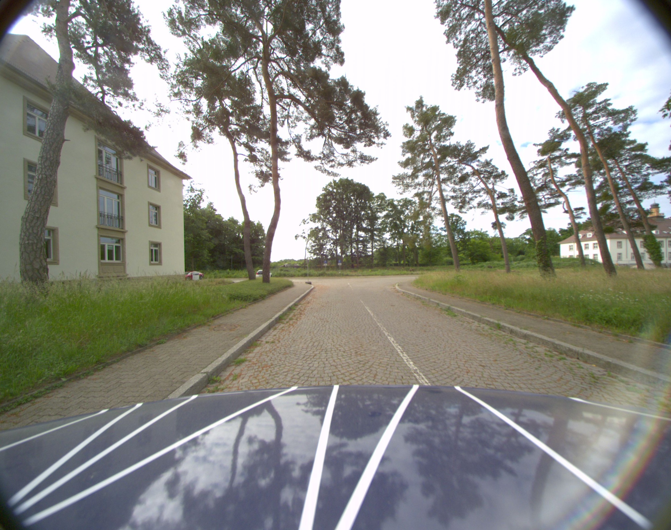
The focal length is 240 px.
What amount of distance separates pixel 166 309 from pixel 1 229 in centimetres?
1419

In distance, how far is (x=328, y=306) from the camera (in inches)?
403

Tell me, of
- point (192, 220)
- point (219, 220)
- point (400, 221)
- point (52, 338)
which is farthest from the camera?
point (400, 221)

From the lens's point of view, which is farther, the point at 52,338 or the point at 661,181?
the point at 661,181

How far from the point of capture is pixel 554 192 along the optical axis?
35124 mm

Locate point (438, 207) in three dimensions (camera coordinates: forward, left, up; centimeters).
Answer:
(3116, -1345, 799)

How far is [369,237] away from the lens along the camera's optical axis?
72.2 m

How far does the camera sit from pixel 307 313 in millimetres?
8978

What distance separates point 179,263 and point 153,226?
16.4 feet

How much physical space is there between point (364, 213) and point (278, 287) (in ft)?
191

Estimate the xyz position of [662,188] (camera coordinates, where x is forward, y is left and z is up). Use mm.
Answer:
(31895, -44065, 10649)

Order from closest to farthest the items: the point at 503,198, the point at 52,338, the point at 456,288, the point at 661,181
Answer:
1. the point at 52,338
2. the point at 456,288
3. the point at 503,198
4. the point at 661,181

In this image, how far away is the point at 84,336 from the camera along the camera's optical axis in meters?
4.01

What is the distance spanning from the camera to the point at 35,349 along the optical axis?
3.52 meters

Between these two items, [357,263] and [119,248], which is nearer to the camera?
[119,248]

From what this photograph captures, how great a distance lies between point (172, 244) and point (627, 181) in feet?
193

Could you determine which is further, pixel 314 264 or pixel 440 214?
pixel 314 264

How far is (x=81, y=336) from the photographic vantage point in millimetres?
3977

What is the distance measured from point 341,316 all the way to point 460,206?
29.1 metres

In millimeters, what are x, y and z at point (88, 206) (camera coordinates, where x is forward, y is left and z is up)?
(16028, 16921, 4130)

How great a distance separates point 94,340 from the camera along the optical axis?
4.27 meters

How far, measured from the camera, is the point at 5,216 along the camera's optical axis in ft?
39.4

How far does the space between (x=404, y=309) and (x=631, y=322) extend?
5.73 m
